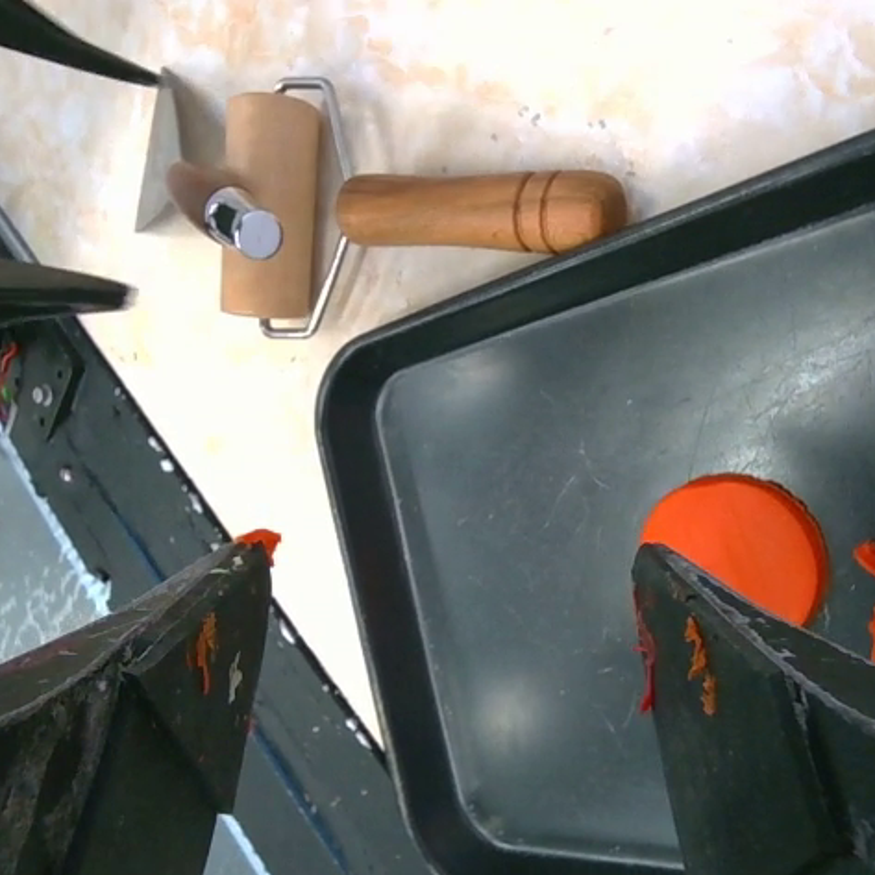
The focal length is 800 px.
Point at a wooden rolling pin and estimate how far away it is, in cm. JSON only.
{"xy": [513, 211], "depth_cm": 28.0}
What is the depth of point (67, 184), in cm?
50.0
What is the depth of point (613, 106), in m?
0.285
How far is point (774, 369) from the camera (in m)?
0.260
